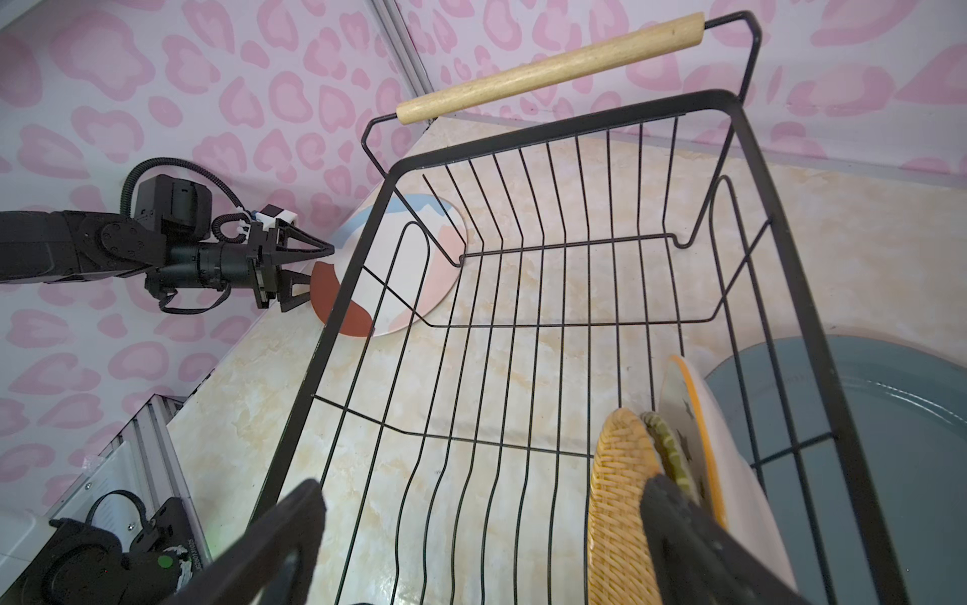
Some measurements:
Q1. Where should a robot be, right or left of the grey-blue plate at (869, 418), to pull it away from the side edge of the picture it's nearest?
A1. left

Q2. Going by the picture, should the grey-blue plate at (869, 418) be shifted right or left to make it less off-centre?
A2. left

